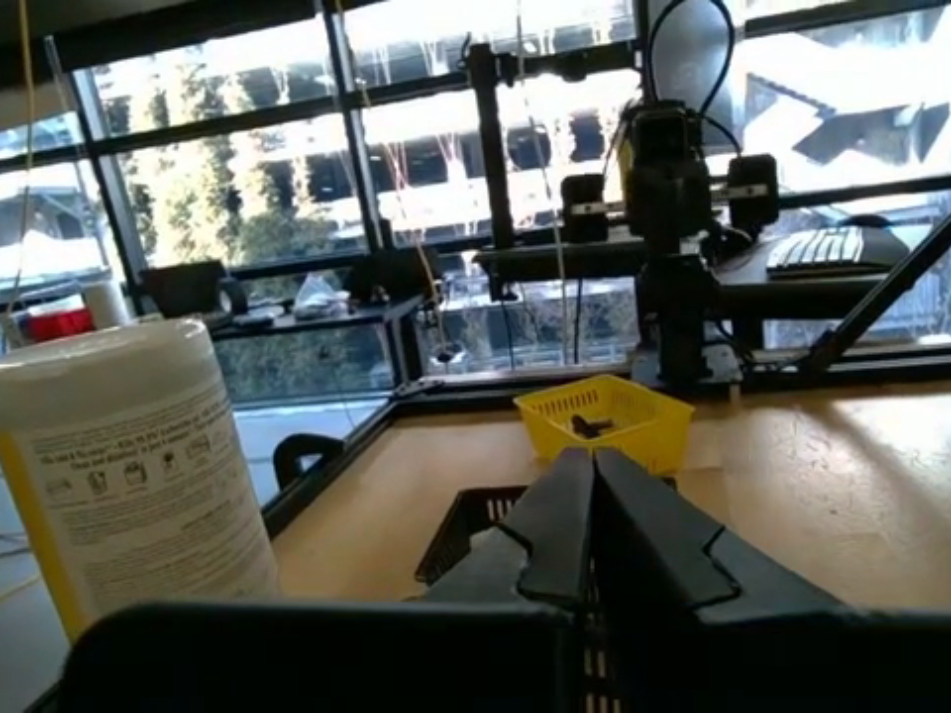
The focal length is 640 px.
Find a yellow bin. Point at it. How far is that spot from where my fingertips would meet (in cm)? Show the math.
Where the fingertips would meet: at (586, 475), depth: about 11.0 cm
Yellow bin: at (557, 403), depth: about 66.5 cm
Ahead = object depth - fingertip depth = 66.5 - 11.0 = 55.5 cm
Right of the fingertips: about 2.1 cm
Down from the fingertips: about 2.2 cm
Total distance = sqrt(ahead^2 + right^2 + down^2) = sqrt(55.5^2 + 2.1^2 + 2.2^2) = 55.6 cm
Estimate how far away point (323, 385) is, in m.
3.569
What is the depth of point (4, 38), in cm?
334.1
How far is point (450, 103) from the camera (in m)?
3.145
